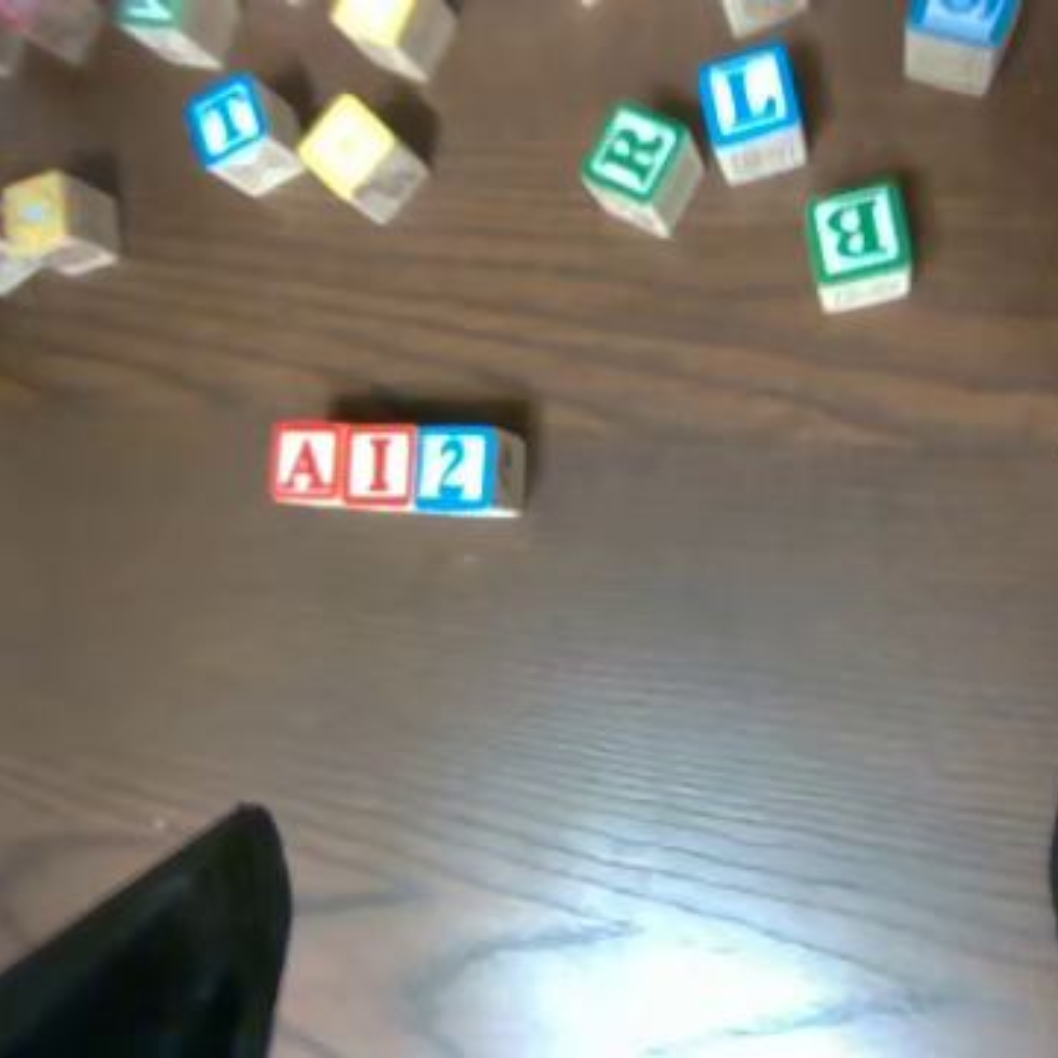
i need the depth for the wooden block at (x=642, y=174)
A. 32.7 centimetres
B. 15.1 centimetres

A

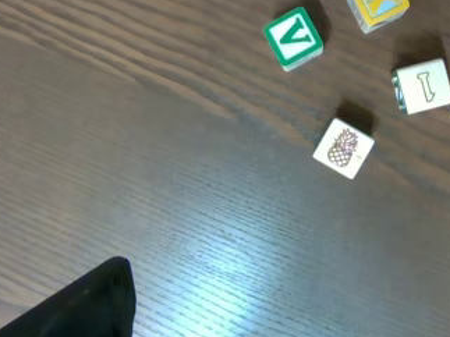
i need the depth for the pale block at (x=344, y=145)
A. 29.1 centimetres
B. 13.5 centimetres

A

